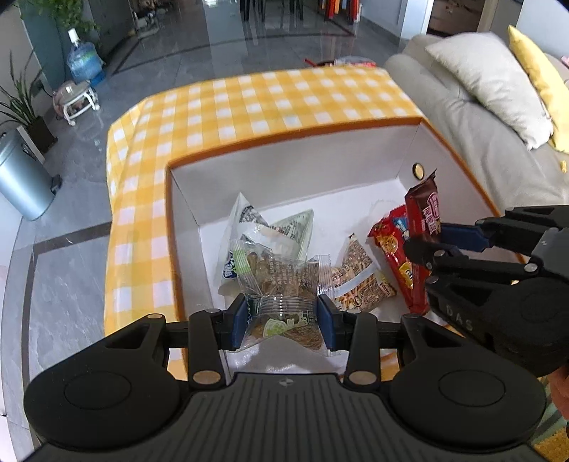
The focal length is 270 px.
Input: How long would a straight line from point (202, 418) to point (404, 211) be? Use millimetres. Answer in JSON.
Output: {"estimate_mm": 324}
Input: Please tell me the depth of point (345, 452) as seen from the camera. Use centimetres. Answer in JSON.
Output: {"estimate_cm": 3.7}
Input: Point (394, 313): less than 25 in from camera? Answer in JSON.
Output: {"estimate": true}
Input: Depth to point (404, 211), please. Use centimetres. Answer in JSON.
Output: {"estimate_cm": 31.3}
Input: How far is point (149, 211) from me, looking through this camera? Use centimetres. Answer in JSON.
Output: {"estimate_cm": 33.9}
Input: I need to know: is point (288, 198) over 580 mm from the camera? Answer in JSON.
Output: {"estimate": false}
